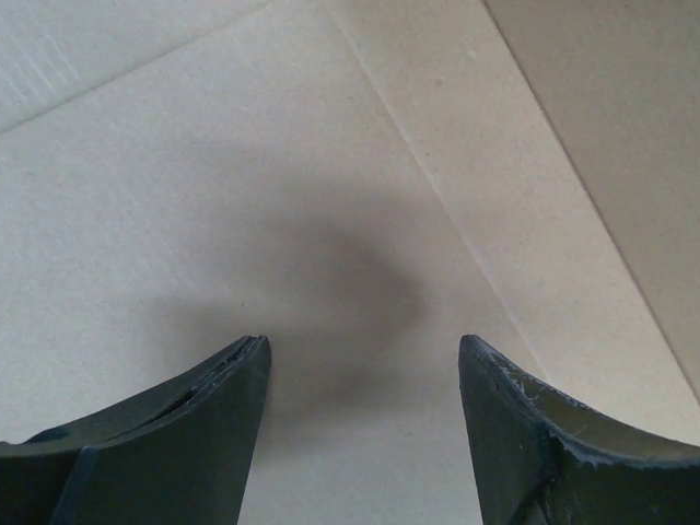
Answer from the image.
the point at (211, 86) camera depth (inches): 6.1
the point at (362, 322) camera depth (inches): 6.5
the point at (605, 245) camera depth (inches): 7.5
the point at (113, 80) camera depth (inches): 5.8
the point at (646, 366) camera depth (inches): 7.7
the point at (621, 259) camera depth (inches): 7.6
